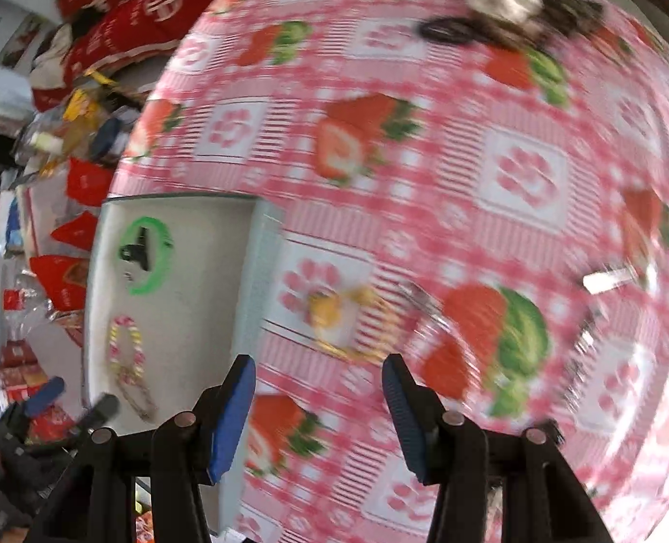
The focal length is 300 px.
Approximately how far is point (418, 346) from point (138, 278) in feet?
0.858

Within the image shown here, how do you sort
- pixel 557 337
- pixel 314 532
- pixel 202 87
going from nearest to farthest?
pixel 557 337 → pixel 314 532 → pixel 202 87

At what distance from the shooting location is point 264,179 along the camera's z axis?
0.231m

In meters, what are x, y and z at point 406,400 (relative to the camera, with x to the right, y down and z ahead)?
(0.023, 0.040, 0.086)

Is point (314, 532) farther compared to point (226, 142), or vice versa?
point (226, 142)

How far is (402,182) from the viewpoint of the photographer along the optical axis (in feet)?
0.650

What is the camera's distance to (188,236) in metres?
0.239

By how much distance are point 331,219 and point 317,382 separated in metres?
0.116

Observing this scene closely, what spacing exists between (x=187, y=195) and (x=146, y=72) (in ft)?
5.368

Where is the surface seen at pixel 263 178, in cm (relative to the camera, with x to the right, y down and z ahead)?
(-5.8, -7.7, 23.2)

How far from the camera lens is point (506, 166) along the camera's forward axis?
0.584ft

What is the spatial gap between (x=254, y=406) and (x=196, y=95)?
336 millimetres

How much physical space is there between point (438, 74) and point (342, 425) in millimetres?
286

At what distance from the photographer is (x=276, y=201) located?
22.5 cm

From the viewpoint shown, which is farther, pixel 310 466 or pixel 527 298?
pixel 310 466

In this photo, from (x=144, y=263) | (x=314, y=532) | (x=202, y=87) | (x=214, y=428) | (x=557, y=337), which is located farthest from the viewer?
(x=202, y=87)

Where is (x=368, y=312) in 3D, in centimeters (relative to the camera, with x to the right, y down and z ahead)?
(2.3, 2.7, 19.6)

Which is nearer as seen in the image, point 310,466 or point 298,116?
point 310,466

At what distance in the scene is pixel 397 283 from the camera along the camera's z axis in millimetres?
192

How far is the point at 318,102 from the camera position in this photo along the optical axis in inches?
8.88

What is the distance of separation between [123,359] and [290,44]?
38.1cm

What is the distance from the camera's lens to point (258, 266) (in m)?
0.195

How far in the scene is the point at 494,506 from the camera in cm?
14.7
